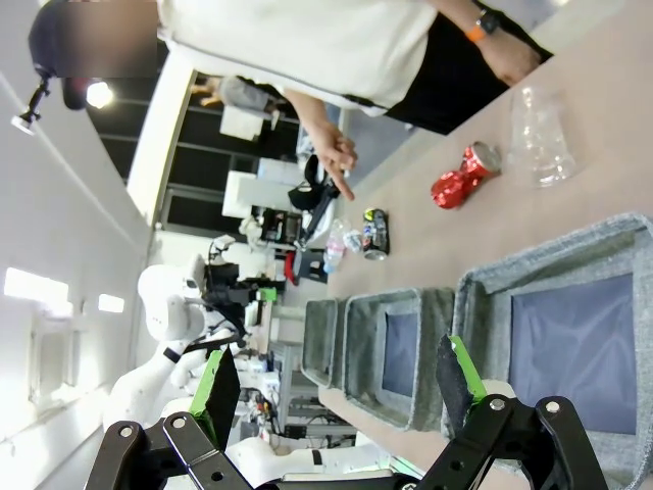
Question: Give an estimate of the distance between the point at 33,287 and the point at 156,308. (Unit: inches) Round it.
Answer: approx. 83 in

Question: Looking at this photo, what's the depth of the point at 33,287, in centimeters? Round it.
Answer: approx. 206 cm

